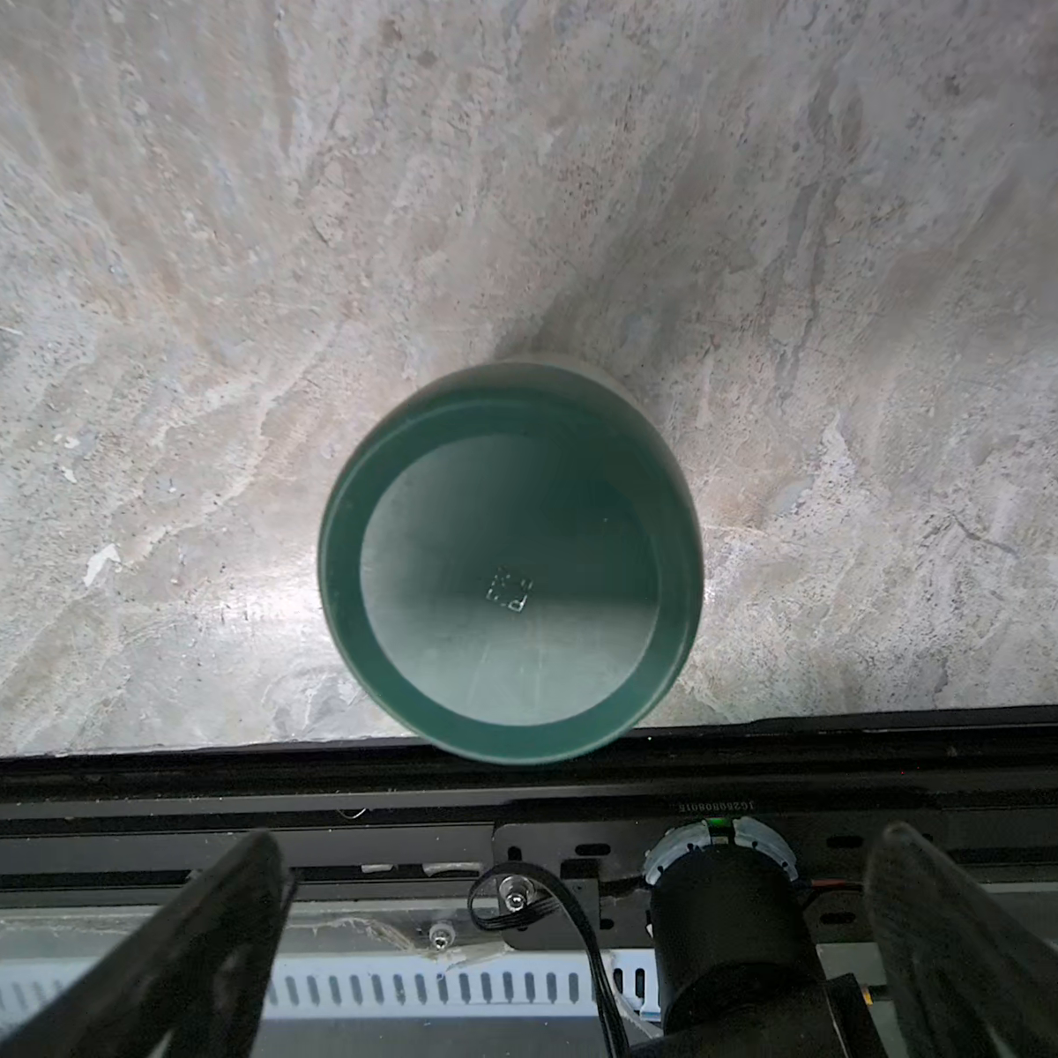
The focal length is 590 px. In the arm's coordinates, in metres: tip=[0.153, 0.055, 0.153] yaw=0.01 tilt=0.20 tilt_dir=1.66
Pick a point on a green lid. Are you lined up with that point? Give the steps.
Green lid: at (510, 534)
Going straight down, the gripper lands at: (570, 733)
Error right in the picture: about -0.013 m
Error up in the picture: about 0.041 m
Picture right, in the arm's axes = (cos(yaw), sin(yaw)) = (cos(0.01), sin(0.01)) = (1.000, 0.010)
Picture up, in the arm's axes = (-sin(yaw), cos(yaw)) = (-0.010, 1.000)
Move = error right * picture right + error up * picture up = -0.013 * (1.000, 0.010) + 0.041 * (-0.010, 1.000) = (-0.013, 0.041) m
New position = tip + move = (0.153, 0.055) + (-0.013, 0.041) = (0.140, 0.096) m
Length of the move = sqrt((-0.013)^2 + 0.041^2) = 0.043 m
Lined up (within 0.02 m)? 0.043 >= 0.02, so no
